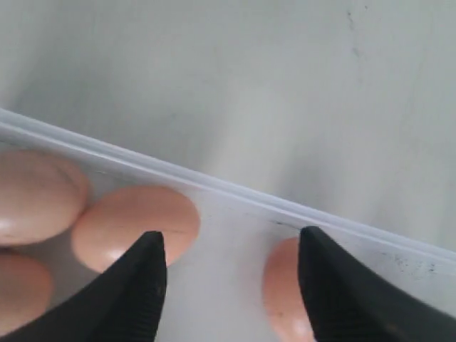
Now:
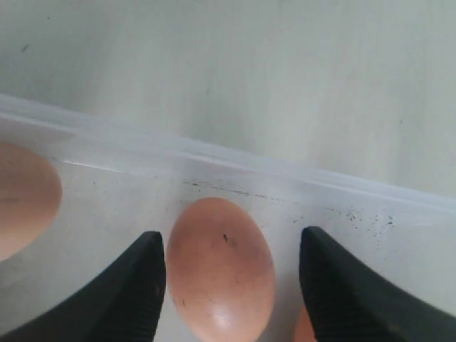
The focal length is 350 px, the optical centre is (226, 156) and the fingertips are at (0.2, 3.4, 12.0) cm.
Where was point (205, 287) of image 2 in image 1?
[291, 304]
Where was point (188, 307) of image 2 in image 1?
[282, 319]
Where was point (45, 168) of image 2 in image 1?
[189, 204]
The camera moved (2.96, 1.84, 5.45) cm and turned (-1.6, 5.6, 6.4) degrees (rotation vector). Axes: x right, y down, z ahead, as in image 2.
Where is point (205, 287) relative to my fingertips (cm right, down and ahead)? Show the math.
Same point in image 1: (291, 304)
Lens distortion: small
Corrected for the turn = (291, 304) rotated by (1.6, -5.6, -6.4) degrees = (271, 284)
Disparity in x = 271 - 205 = 66 px
Pixels from centre = 271 - 226 = 45 px
Depth = (focal length * move right - pixels from centre * move ahead) / disparity = (350 * 2.96 - 45 * 5.45) / 66 = (1036 - 245.25) / 66 = 790.75 / 66 = 12.0 cm
Right of the camera = (x - centre x) * depth / focal length = (205 - 226) * 12.0 / 350 = -0.7 cm
Down from the camera = (y - centre y) * depth / focal length = (287 - 156) * 12.0 / 350 = 4.5 cm
Offset = (right, down, depth) - fingertips = (-0.7, 4.5, 12.0) - (0.2, 3.4, 12.0) = (-0.9, 1.1, 0.0) cm
Is that point where the fingertips would close? maybe
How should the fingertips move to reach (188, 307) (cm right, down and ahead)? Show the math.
Same point in image 1: (282, 319)
Lens distortion: small
Corrected for the turn = (282, 319) rotated by (1.6, -5.6, -6.4) degrees = (264, 300)
Disparity in x = 264 - 188 = 76 px
Pixels from centre = 264 - 226 = 38 px
Depth = (focal length * move right - pixels from centre * move ahead) / disparity = (350 * 2.96 - 38 * 5.45) / 76 = (1036 - 207.1) / 76 = 828.9 / 76 = 10.9 cm
Right of the camera = (x - centre x) * depth / focal length = (188 - 226) * 10.9 / 350 = -1.2 cm
Down from the camera = (y - centre y) * depth / focal length = (307 - 156) * 10.9 / 350 = 4.7 cm
Offset = (right, down, depth) - fingertips = (-1.2, 4.7, 10.9) - (0.2, 3.4, 12.0) = (-1.4, 1.3, -1.1) cm
Is that point where the fingertips would close? yes
